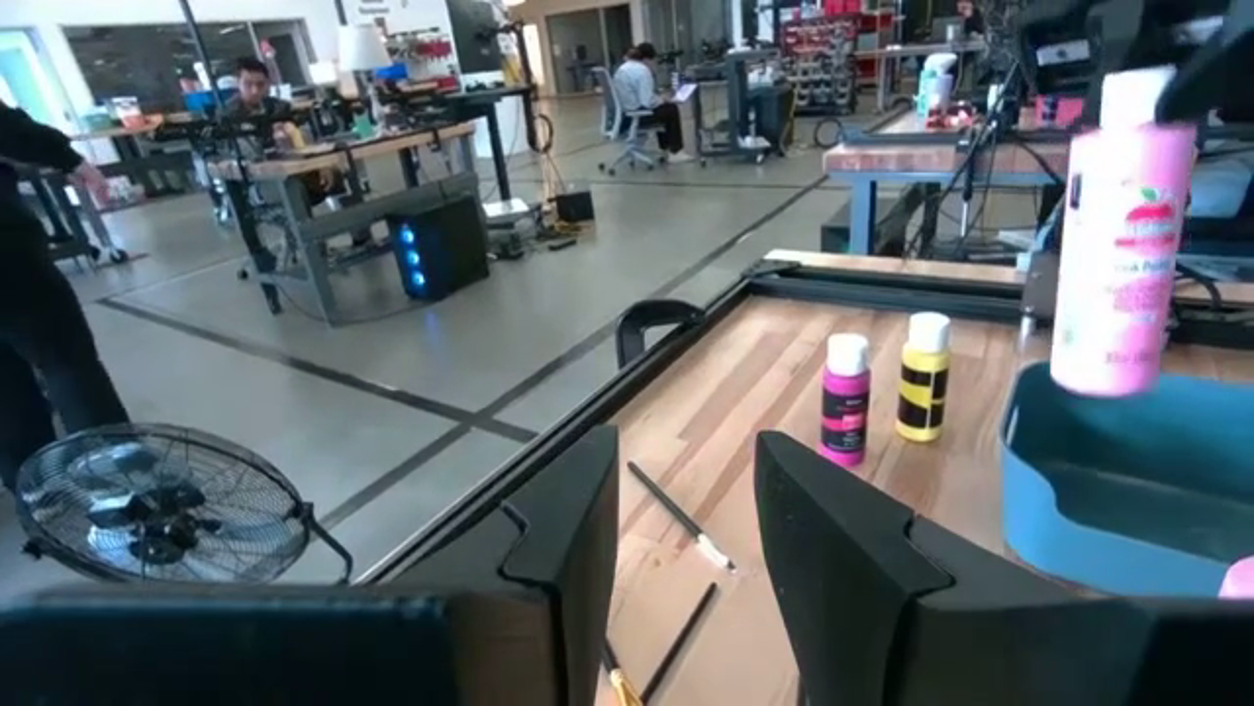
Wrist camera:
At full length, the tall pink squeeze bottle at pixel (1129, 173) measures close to 16.2 centimetres.
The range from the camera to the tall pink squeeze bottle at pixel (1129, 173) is 30.2 centimetres.
